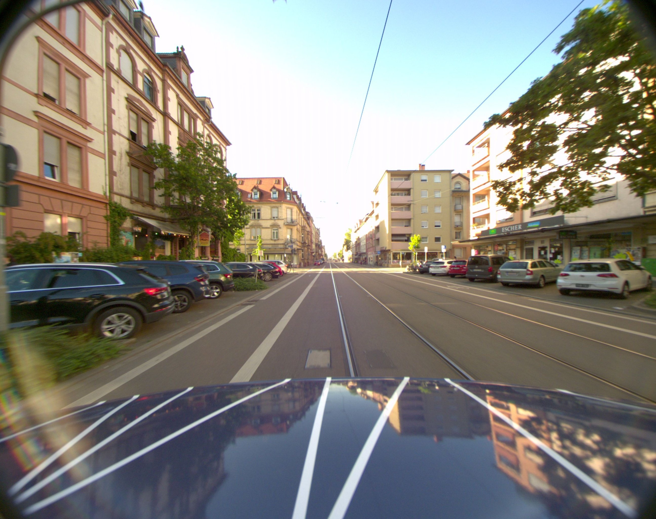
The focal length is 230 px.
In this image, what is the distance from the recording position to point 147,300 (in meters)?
4.82

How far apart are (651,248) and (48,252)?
28.0 meters

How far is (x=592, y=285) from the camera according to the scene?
8.59m

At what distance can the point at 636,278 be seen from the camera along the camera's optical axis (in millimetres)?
8814

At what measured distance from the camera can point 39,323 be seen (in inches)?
157

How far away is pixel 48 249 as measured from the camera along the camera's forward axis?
8.40 metres

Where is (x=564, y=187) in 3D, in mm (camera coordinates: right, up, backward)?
(10892, 3449, -10660)

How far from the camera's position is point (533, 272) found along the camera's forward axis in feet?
38.0

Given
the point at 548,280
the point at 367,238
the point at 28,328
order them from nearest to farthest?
the point at 28,328
the point at 548,280
the point at 367,238

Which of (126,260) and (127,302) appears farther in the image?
(126,260)

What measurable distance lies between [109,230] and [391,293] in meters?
15.8

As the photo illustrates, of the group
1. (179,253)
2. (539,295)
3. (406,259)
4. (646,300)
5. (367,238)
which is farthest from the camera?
(367,238)

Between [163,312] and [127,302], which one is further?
[163,312]

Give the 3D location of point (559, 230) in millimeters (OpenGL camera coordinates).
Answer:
(15506, 2138, -15546)

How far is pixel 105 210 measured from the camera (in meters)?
12.8

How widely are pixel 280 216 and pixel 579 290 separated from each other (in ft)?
131

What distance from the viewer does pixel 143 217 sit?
50.0 ft

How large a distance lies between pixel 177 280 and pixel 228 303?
2560 millimetres

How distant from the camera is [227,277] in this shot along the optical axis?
9.98 metres

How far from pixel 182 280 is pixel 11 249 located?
24.8 feet

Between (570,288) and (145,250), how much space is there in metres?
23.2

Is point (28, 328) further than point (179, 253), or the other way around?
point (179, 253)

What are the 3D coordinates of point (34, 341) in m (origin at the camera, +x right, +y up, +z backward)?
(-4.20, -1.13, -3.29)
